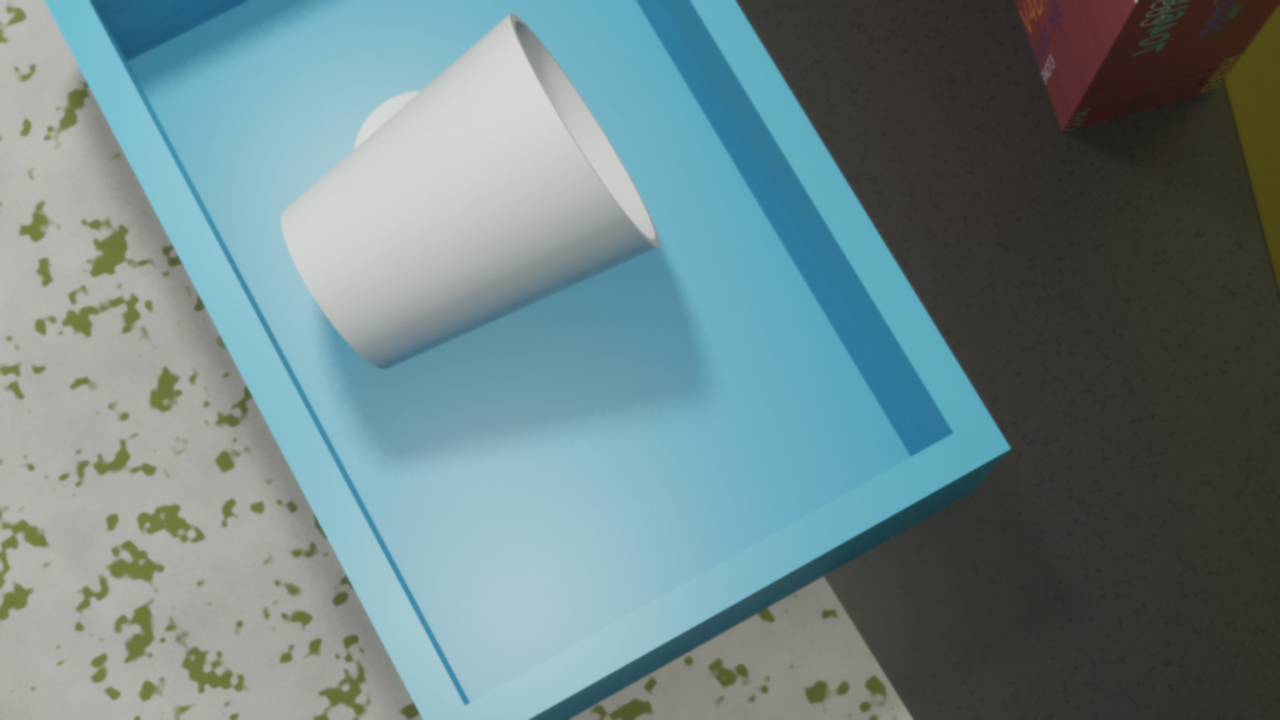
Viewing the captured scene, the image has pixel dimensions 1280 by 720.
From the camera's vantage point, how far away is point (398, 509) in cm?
71.9

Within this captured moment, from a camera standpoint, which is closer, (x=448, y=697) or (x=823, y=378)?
(x=448, y=697)

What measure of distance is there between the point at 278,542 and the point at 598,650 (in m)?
0.14

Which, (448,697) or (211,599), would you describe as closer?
(448,697)

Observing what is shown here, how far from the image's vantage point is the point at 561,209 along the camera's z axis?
0.65 m

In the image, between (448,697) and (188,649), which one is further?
(188,649)

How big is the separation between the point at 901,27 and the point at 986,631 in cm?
22.4

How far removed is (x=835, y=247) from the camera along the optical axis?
0.67 m

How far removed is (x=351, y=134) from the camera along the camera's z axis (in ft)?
2.47

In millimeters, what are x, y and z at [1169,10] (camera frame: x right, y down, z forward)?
(169, -111, 662)

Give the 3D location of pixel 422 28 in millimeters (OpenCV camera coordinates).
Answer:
(-80, -122, 763)

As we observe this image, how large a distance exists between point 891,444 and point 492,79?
0.637 ft

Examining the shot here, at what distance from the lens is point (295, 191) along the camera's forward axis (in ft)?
2.45

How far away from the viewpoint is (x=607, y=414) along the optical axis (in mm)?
728

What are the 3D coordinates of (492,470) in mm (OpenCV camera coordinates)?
(-51, 38, 723)

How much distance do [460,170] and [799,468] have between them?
0.546 feet

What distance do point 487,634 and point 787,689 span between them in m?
0.10

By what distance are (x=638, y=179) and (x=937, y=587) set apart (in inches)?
7.08

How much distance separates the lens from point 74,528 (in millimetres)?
720

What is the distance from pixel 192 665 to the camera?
70.9 centimetres

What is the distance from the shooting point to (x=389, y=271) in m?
0.66
